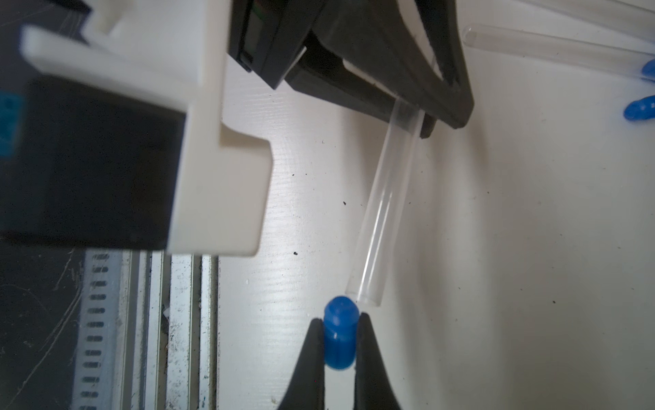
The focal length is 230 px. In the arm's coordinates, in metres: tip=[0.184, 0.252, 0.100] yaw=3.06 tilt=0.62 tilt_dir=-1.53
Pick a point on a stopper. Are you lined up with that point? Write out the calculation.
Stopper: pixel (339, 333)
Going straight down, the gripper lands at: (334, 331)
Offset right in the picture ≈ 0.004 m
Offset up in the picture ≈ 0.003 m
Picture right, in the arm's axes = (cos(yaw), sin(yaw)) = (cos(3.06), sin(3.06)) = (-0.997, 0.082)
Picture up, in the arm's axes = (-sin(yaw), cos(yaw)) = (-0.082, -0.997)
Move = offset right × picture right + offset up × picture up = 0.004 × (-0.997, 0.082) + 0.003 × (-0.082, -0.997) = (-0.004, -0.003) m
Goal = tip + move = (0.184, 0.252) + (-0.004, -0.003) = (0.180, 0.249) m
Distance to move = √((-0.004)² + (-0.003)²) = 0.005 m
Lined up (within 0.02 m)? 0.005 < 0.02, so yes
